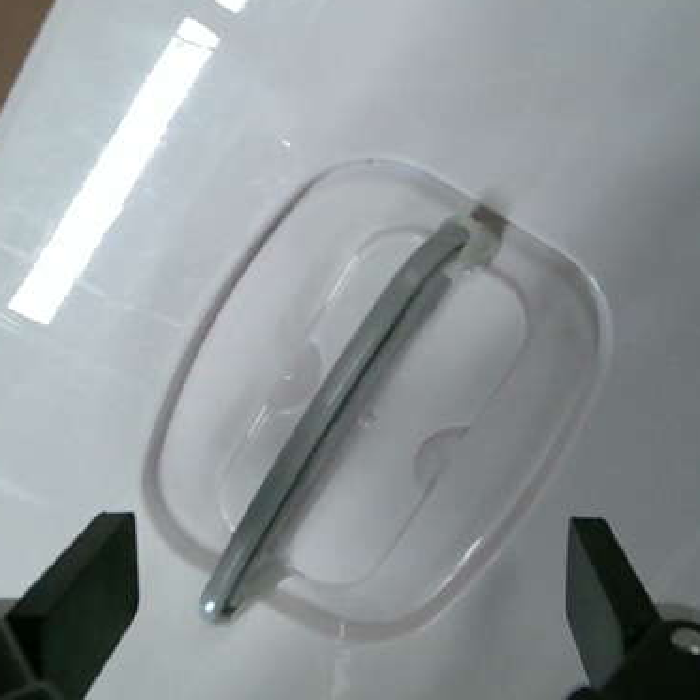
<question>How much do I need to move up or down, in my own frame, to center the gripper on the thin grey handle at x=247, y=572? Use millimetres.</question>
<answer>down: 29</answer>
<question>how far forward along the gripper's pointing direction is the thin grey handle relative to the finger tips
Use millimetres. Digits only.</question>
<answer>36</answer>
<question>Tell me if the thin grey handle is further right than the fingers.</question>
<answer>No.</answer>
